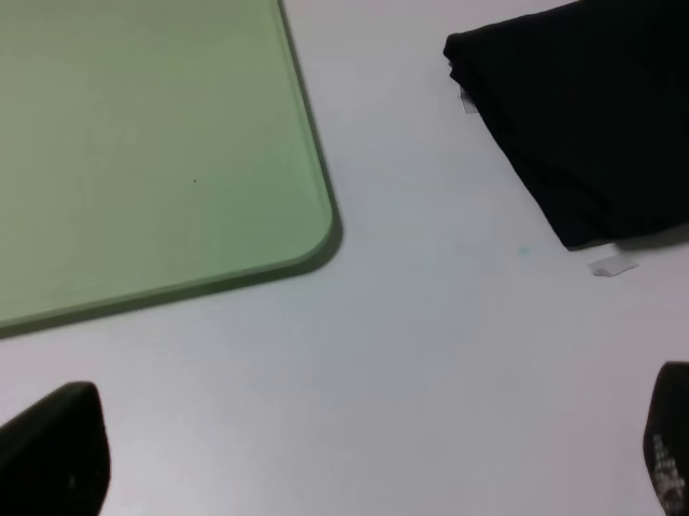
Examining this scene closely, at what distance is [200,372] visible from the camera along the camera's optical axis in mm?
364

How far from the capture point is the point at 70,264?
394mm

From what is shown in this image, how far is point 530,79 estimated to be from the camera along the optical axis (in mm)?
436

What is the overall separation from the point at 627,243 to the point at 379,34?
23.7 centimetres

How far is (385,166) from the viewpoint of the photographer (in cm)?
43.2

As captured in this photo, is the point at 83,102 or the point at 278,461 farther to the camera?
the point at 83,102

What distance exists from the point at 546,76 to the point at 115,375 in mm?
326

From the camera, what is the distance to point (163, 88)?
1.504 feet

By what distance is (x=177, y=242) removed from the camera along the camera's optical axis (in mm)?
399

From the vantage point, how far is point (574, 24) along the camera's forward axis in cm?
45.0

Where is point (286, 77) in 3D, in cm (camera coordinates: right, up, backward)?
(-4.0, 12.5, -46.7)

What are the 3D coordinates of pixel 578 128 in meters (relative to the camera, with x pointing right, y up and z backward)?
(0.149, 0.080, -0.418)

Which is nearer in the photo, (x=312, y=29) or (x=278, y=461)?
(x=278, y=461)

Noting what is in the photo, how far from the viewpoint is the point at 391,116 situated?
0.45 m

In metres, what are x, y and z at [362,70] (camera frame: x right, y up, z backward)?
(0.014, 0.134, -0.478)

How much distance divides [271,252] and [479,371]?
0.457 ft

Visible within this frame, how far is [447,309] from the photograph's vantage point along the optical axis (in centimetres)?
37.8

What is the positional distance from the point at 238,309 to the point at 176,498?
10.7 cm

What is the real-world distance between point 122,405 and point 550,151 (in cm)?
29.6

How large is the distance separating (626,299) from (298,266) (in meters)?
0.19
